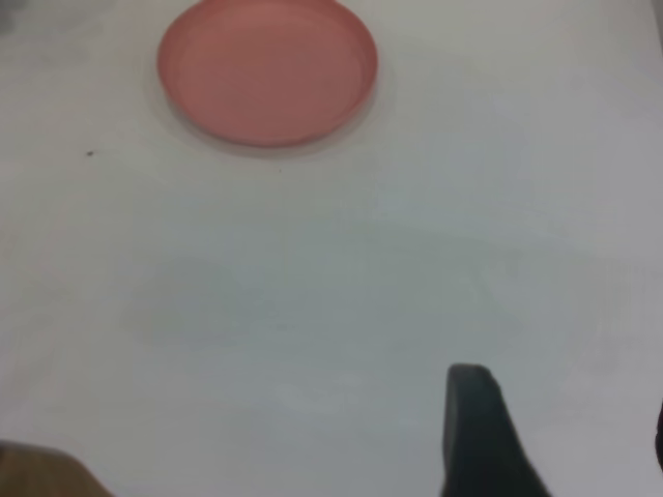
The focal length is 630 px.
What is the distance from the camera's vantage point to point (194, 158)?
1.788ft

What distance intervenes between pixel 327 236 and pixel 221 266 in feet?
0.289

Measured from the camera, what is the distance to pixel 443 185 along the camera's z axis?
1.760 feet

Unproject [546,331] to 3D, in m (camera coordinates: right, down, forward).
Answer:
(0.163, 0.058, 0.469)

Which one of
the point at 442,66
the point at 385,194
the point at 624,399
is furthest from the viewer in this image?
the point at 442,66

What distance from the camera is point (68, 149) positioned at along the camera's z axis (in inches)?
21.56

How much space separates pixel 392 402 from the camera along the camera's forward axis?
44.0 cm

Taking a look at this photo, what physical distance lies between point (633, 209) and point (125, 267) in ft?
1.358

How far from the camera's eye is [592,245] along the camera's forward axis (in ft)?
1.668

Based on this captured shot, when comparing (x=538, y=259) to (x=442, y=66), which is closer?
(x=538, y=259)

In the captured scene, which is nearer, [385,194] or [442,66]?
[385,194]

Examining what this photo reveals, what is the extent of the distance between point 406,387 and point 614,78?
1.238 ft

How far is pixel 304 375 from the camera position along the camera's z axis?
44.8 centimetres

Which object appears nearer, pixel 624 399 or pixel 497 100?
pixel 624 399

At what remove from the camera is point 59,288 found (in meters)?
0.480

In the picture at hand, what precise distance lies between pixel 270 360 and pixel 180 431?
7.7 centimetres

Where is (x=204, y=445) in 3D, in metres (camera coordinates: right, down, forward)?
(-0.081, 0.128, 0.422)

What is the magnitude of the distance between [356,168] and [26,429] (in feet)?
1.050

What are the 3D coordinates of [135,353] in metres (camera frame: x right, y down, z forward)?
(-0.137, 0.072, 0.454)

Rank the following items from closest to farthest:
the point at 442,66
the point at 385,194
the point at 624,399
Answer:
the point at 624,399 → the point at 385,194 → the point at 442,66

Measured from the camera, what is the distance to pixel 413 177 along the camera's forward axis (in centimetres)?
54.0

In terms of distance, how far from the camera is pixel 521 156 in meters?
0.554

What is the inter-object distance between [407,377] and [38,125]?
1.267 ft
